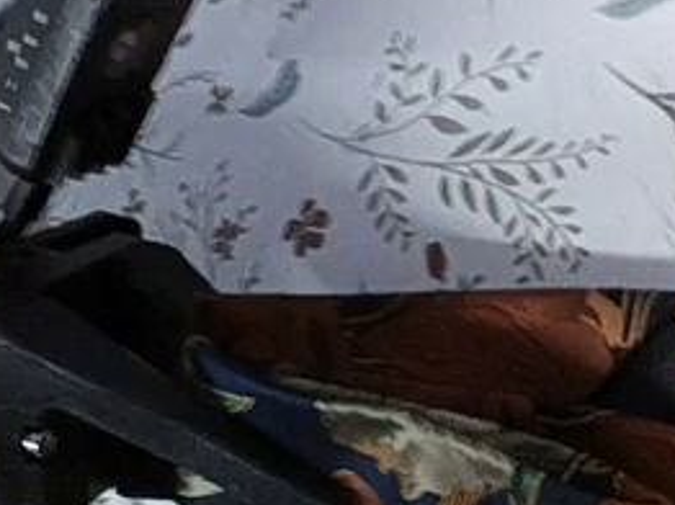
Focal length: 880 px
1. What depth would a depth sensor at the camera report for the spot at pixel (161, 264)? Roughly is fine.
20 centimeters
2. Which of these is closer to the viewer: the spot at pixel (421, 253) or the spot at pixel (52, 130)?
the spot at pixel (52, 130)
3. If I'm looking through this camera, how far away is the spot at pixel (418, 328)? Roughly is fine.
18 centimeters
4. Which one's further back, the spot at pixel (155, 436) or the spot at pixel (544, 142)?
the spot at pixel (544, 142)
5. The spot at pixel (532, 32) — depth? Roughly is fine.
21 centimeters
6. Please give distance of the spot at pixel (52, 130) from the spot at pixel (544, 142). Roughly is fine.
11 centimeters
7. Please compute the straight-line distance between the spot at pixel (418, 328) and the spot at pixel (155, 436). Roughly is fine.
6 centimeters
